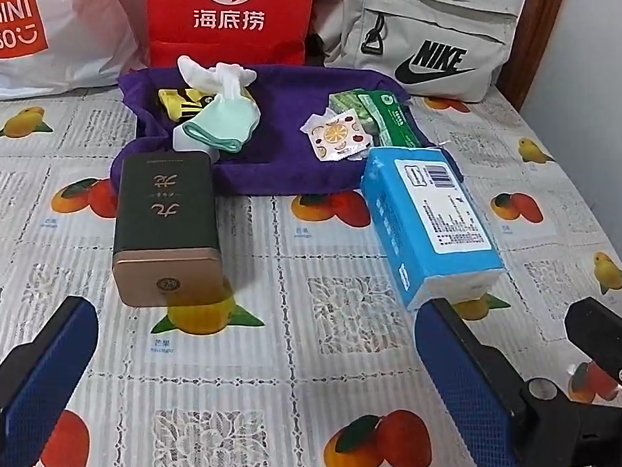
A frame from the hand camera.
If the camera had to dodge the grey Nike pouch, which way should it dodge, left or right?
A) right B) left

B)

Suppose you stand behind the camera facing the same way. Which shoulder, left or right, is the grey Nike pouch closer to?
A) right B) left

A)

